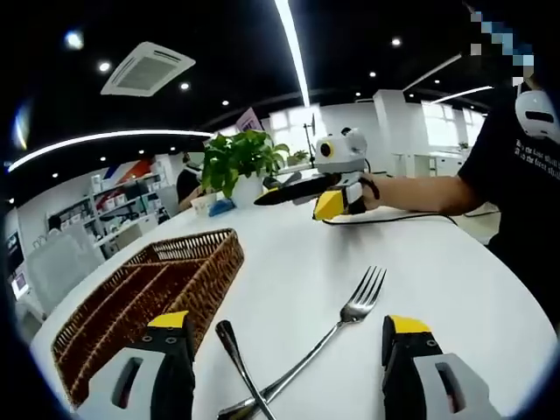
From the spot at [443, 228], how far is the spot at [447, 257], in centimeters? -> ~9.4 cm
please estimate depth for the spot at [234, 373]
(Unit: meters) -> ~0.112 m
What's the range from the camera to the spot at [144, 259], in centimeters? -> ~31.1 cm
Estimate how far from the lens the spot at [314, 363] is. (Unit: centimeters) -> ~11.3 cm
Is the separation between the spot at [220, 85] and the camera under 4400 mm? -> Yes
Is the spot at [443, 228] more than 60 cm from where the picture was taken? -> No
